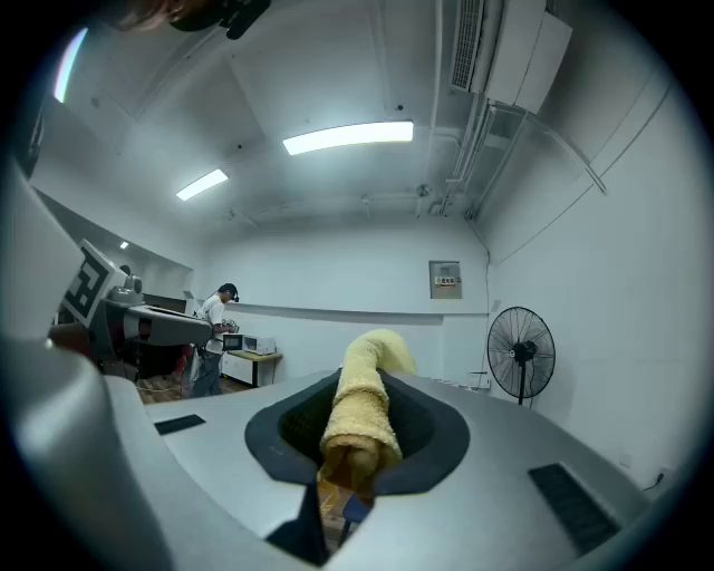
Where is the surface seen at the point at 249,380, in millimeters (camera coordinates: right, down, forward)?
(-1925, 1644, 2376)

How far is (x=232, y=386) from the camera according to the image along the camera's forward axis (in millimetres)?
2183

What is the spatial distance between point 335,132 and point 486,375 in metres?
3.241

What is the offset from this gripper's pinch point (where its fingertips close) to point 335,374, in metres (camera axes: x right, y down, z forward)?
(-0.009, 0.002, -0.009)

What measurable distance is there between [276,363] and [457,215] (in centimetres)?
373.1

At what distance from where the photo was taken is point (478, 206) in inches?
79.88

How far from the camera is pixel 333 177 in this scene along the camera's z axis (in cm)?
204.8

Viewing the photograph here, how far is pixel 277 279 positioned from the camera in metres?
2.593

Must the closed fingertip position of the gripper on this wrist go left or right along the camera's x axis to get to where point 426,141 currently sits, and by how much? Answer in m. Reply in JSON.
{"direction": "right", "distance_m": 0.724}

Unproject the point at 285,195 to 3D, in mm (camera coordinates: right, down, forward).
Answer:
(-1191, -1436, 2342)

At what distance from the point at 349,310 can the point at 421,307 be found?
37.97 inches

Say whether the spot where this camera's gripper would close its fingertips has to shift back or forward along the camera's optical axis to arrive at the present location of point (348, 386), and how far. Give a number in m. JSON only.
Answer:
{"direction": "back", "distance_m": 0.022}

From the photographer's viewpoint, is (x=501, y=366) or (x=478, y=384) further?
(x=478, y=384)

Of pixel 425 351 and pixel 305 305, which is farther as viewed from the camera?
pixel 305 305

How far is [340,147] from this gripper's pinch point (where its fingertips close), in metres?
2.281

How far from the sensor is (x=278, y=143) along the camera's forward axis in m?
1.526

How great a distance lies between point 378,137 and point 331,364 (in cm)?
273.5

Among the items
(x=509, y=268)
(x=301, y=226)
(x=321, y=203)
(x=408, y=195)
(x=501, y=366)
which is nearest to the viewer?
(x=501, y=366)

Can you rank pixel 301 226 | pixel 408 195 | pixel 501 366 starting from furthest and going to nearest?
pixel 301 226 → pixel 408 195 → pixel 501 366

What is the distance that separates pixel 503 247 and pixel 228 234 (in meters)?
4.953

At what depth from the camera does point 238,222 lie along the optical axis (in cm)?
292.8

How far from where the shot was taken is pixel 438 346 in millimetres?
2059

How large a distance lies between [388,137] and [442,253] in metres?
1.633

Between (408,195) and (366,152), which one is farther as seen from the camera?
(408,195)

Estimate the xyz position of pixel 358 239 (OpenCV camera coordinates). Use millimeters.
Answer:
(-24, -717, 2498)

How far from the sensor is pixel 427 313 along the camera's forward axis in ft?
6.932

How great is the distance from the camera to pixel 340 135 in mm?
1226
